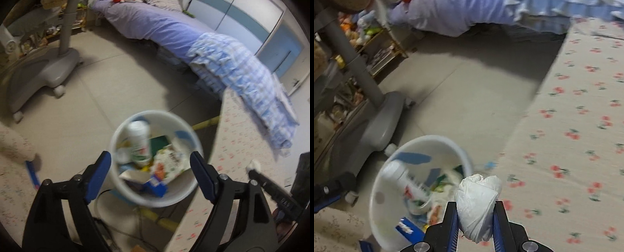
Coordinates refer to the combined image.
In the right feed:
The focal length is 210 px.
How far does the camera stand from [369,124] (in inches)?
35.91

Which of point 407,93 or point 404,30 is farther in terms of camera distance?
point 404,30

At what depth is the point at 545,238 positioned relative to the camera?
0.503 ft

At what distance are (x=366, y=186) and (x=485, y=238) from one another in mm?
907

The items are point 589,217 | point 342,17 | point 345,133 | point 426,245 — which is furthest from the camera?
point 342,17

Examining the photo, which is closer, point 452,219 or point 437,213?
point 452,219

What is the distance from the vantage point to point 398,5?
1.23m

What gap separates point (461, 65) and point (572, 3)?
754 mm

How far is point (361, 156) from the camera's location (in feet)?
2.79

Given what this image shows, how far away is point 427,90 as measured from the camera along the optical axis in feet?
3.43

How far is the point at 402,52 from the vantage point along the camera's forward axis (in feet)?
5.19

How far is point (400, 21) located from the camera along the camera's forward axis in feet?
4.28

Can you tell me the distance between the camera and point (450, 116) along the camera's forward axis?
2.717 ft

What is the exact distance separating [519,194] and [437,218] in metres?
0.14

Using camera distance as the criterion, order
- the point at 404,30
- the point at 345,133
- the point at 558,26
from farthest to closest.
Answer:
the point at 404,30 → the point at 345,133 → the point at 558,26

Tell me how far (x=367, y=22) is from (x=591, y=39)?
148.2 centimetres

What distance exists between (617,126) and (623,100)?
40mm

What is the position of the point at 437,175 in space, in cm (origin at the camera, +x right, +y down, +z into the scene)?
(-6.2, 9.4, 39.1)

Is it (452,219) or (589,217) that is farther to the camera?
(589,217)

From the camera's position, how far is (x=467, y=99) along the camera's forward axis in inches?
33.01

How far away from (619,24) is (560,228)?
1.075ft

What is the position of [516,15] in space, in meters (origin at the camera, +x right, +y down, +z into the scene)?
(0.110, -0.274, 0.445)

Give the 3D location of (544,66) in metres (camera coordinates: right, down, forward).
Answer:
(0.287, -0.240, 0.747)
